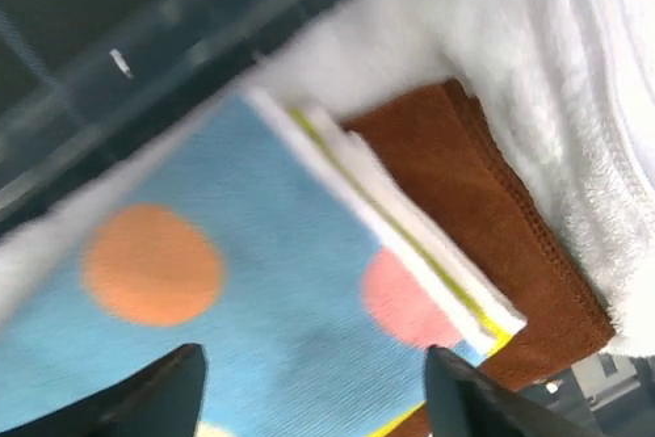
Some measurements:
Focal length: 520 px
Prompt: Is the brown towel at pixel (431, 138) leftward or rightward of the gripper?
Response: From what I can see, right.

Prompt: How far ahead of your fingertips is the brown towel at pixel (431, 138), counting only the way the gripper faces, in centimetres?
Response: Approx. 7.5 cm.

